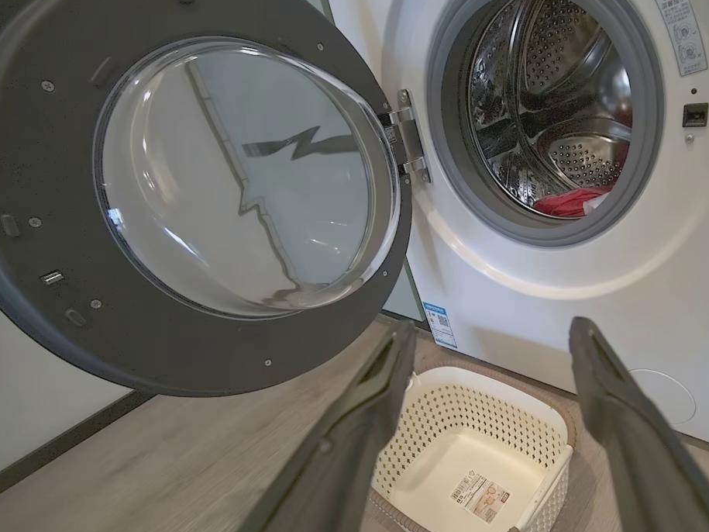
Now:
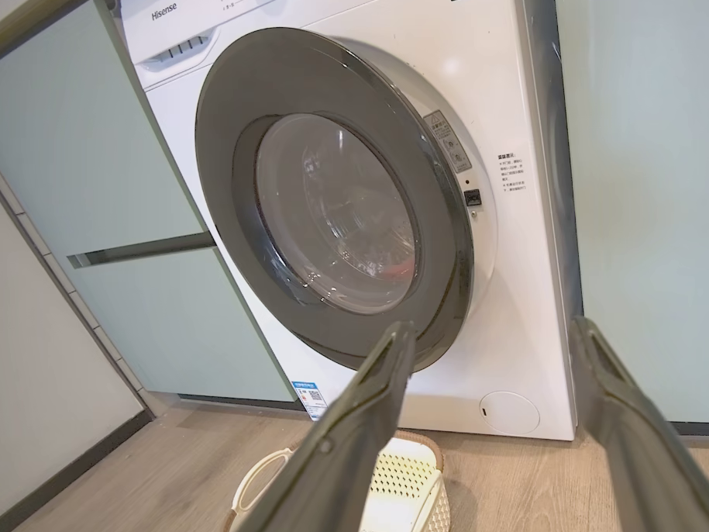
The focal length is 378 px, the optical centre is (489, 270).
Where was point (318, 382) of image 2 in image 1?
[447, 309]
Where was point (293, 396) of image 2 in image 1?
[422, 316]
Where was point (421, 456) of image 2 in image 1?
[550, 421]
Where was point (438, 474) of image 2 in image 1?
[570, 450]
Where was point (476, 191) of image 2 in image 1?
[703, 107]
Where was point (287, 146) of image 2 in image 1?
[459, 31]
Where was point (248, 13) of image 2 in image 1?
out of view
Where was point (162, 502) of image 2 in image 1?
[298, 379]
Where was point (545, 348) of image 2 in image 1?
out of view
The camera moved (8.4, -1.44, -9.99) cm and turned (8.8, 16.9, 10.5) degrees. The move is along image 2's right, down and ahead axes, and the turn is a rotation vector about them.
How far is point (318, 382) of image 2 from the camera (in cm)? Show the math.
Same point in image 1: (447, 309)
Lens distortion: small
Corrected for the turn = (447, 309) rotated by (-8.8, -16.9, -10.5) degrees = (339, 394)
Disparity in x = 339 - 318 = 21 px
Pixels from centre = 339 - 489 = -150 px
Depth = (focal length × move right - pixels from centre × move ahead) / disparity = (378 × 8.4 - (-150) × (-9.99)) / 21 = (3175.2 - 1498.5) / 21 = 1676.7 / 21 = 79.8 cm
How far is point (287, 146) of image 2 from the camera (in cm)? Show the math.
Same point in image 1: (459, 31)
Lens distortion: small
Corrected for the turn = (459, 31) rotated by (-8.8, -16.9, -10.5) degrees = (309, 109)
Disparity in y = 109 - 146 = -37 px
Pixels from centre = 109 - 270 = -161 px
Depth = (focal length × move down - pixels from centre × move ahead) / disparity = (378 × (-1.44) - (-161) × (-9.99)) / (-37) = (-544.32 - 1608.39) / (-37) = -2152.71 / (-37) = 58.2 cm
